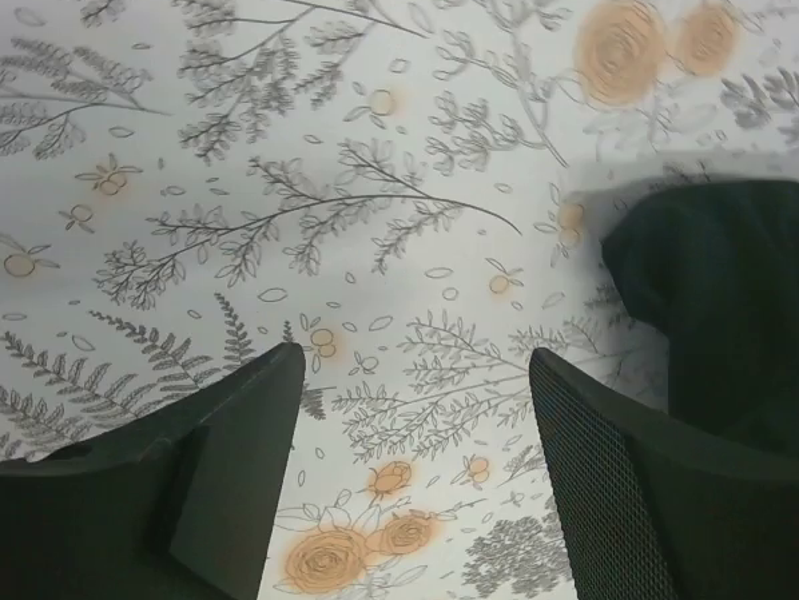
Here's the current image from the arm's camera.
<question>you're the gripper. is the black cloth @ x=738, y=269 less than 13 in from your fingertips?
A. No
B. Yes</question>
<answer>B</answer>
